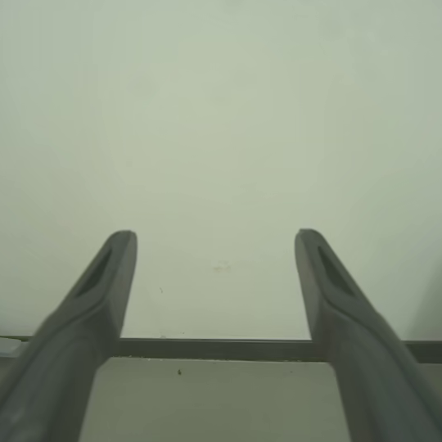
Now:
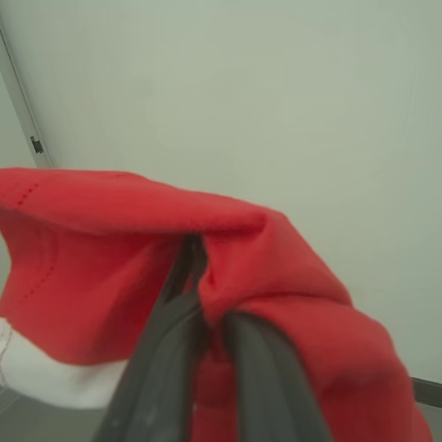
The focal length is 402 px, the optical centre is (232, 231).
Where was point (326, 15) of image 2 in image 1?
[153, 11]
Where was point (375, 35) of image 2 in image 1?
[198, 29]
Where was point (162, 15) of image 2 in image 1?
out of view
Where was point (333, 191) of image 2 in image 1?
[184, 175]
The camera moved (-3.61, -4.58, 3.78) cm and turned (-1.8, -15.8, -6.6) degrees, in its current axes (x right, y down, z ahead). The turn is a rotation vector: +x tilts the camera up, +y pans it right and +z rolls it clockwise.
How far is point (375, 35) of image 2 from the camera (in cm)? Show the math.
In image 1: (198, 29)
Lens distortion: small
Without the rotation = (198, 29) rotated by (1.8, 15.8, 6.6) degrees = (335, 12)
Parallax in x = 335 − 375 = -40 px
Pixels from centre = 335 − 232 = 103 px
Depth = (focal length × move right − pixels from centre × move ahead) / parallax = (402 × (-3.61) − 103 × 3.78) / (-40) = (-1451.22 − 389.34) / (-40) = -1840.56 / (-40) = 46.0 cm
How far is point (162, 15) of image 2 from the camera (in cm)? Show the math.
In image 1: out of view, so can't triangulate
Estimated depth ≈ 57.7 cm
